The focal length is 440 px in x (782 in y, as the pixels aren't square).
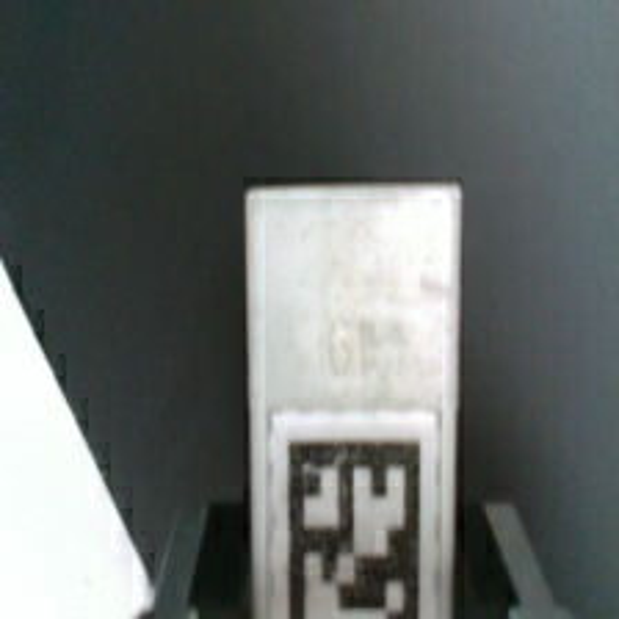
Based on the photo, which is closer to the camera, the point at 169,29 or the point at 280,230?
the point at 280,230

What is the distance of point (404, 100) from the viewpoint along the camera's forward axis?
9.4 centimetres

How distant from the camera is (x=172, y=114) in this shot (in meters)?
0.100

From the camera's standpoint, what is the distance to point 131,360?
0.344ft

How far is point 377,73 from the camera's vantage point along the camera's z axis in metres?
0.095

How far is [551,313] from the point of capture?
3.72 inches

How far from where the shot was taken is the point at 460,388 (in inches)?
3.84

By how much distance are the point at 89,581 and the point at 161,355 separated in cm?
3.9

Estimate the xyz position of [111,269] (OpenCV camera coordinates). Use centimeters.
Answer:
(-4.8, -0.5, 10.4)

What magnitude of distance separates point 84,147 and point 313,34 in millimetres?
55

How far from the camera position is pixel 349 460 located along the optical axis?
0.065 metres

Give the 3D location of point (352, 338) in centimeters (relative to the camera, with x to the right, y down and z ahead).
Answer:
(0.6, 0.3, 6.4)

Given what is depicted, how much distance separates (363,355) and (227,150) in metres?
0.050

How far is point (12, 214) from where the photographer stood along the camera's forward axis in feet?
0.345

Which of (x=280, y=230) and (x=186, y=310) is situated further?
(x=186, y=310)

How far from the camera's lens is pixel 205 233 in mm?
101

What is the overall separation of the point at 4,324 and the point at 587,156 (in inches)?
5.34

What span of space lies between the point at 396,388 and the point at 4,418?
0.330 feet

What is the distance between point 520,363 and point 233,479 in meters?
0.067

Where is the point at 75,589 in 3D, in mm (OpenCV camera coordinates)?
(-60, 41, 111)
